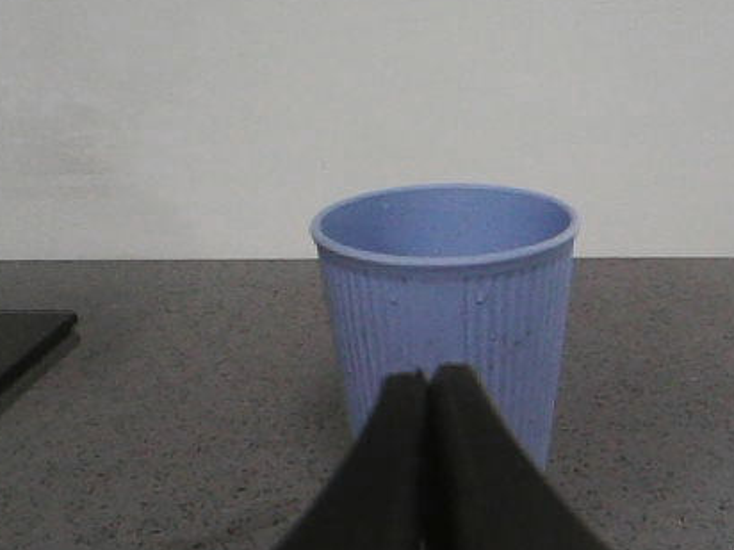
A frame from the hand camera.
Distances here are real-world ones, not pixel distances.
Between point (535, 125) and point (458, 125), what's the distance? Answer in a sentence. My estimate is 4.6 centimeters.
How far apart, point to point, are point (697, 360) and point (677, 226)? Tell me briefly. approx 14.1 centimeters
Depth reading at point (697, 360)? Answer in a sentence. Point (697, 360) sits about 40.3 centimeters away.
